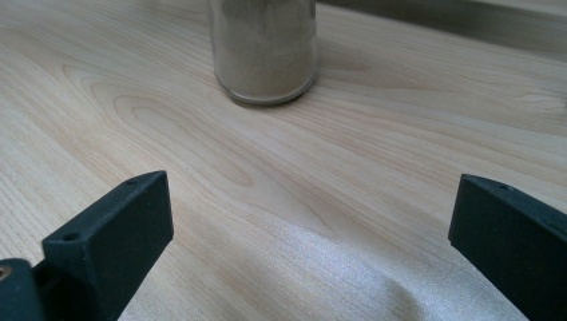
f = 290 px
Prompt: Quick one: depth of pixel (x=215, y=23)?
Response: roughly 13.6 centimetres

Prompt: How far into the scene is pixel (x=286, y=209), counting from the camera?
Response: roughly 11.2 centimetres

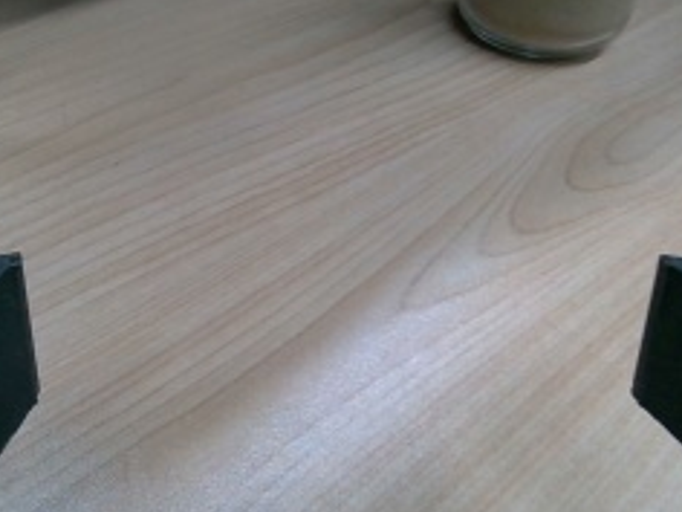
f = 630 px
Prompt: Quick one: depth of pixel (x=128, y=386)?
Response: roughly 11.8 centimetres

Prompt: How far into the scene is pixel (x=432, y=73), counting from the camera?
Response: roughly 20.5 centimetres

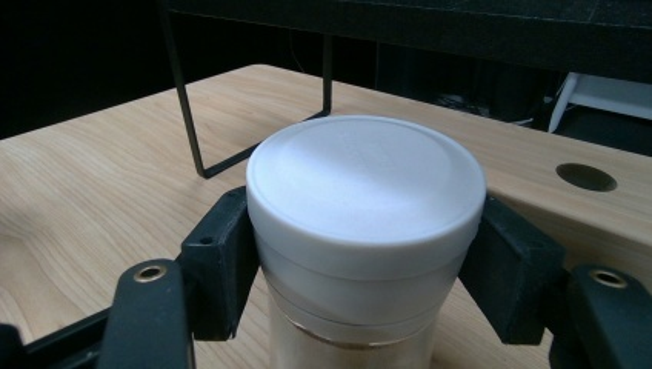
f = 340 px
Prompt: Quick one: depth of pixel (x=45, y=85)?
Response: roughly 74.4 centimetres

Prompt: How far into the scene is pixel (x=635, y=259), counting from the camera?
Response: roughly 17.5 centimetres

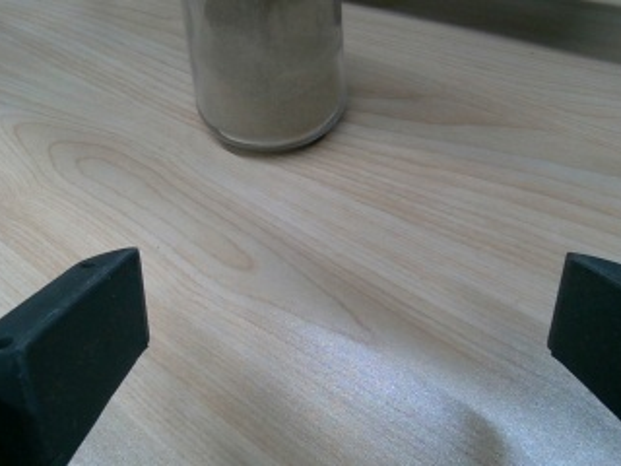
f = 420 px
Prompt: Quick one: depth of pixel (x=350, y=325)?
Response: roughly 10.7 centimetres

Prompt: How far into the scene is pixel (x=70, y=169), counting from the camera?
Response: roughly 15.2 centimetres

